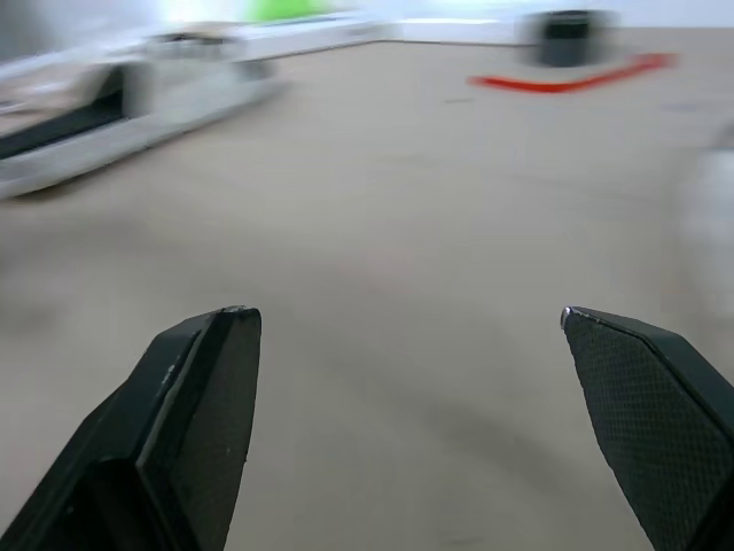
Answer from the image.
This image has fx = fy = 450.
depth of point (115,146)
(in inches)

13.0 in

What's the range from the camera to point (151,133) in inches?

13.9 in

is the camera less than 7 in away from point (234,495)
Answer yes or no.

yes

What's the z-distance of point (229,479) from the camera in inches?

2.9 in

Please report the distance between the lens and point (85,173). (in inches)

13.1 in

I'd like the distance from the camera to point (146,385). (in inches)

2.4 in

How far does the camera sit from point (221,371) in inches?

2.8 in

